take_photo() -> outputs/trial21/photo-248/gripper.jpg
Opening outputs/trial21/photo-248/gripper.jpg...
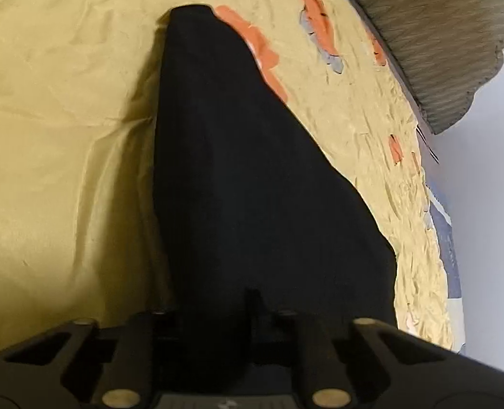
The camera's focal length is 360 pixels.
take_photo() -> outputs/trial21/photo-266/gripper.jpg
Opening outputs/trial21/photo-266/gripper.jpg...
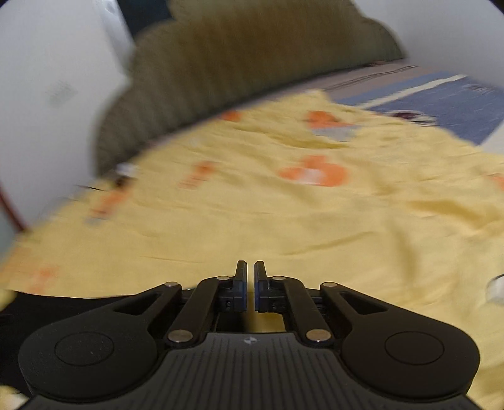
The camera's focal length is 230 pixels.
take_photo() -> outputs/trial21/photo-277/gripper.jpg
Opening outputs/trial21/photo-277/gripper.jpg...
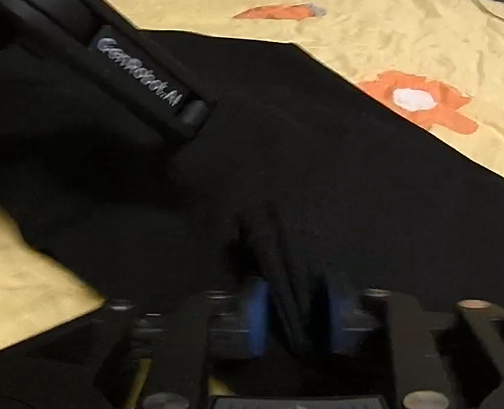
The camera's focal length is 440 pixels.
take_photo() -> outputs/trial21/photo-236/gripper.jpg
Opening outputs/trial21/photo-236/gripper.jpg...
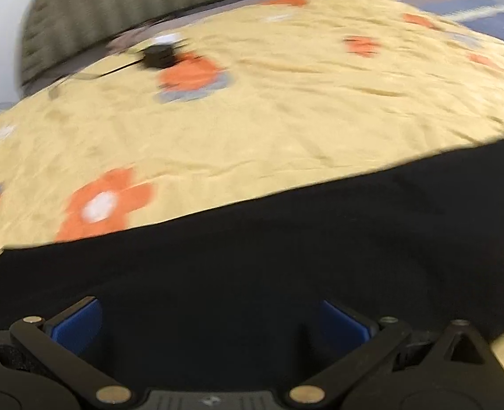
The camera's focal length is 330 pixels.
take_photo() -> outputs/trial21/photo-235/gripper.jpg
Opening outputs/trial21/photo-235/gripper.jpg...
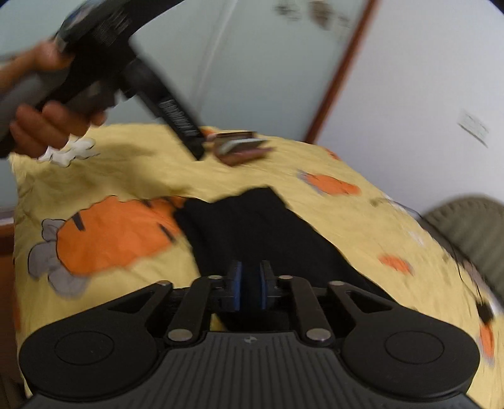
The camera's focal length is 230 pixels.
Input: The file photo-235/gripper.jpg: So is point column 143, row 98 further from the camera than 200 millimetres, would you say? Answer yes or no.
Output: no
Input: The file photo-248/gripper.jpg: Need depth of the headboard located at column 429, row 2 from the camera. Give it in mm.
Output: 1117 millimetres
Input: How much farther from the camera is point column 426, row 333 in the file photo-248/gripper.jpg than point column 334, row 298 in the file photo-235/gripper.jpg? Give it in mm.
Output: 446 millimetres
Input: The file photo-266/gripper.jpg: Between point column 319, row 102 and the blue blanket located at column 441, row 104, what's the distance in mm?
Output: 379 millimetres
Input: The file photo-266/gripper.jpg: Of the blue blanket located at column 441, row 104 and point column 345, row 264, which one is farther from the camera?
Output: the blue blanket located at column 441, row 104
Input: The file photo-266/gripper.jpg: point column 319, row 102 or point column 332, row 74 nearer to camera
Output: point column 319, row 102
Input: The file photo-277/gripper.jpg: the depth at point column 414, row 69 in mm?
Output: 377 millimetres
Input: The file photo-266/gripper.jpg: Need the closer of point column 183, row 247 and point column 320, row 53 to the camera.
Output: point column 183, row 247
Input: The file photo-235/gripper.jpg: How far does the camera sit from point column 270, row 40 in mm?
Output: 723 millimetres
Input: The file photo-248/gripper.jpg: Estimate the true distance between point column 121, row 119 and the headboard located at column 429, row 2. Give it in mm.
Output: 1455 millimetres
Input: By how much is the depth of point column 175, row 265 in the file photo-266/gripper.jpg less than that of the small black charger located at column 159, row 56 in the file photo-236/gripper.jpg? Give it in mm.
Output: 244 millimetres
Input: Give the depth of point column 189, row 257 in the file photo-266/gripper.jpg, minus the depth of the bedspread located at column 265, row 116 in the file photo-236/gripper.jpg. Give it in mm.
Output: -59 millimetres
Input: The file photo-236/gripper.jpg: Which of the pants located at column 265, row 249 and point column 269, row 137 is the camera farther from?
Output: point column 269, row 137
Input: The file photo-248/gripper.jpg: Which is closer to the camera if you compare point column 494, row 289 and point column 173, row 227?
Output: point column 173, row 227
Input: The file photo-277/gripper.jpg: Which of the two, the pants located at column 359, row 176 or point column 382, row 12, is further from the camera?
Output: point column 382, row 12
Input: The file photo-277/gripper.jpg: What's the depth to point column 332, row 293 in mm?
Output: 108 millimetres
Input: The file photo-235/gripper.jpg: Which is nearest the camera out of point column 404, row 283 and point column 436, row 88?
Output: point column 404, row 283
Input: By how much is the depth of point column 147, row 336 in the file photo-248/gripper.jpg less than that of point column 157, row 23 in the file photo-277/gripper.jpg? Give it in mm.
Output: 360 millimetres
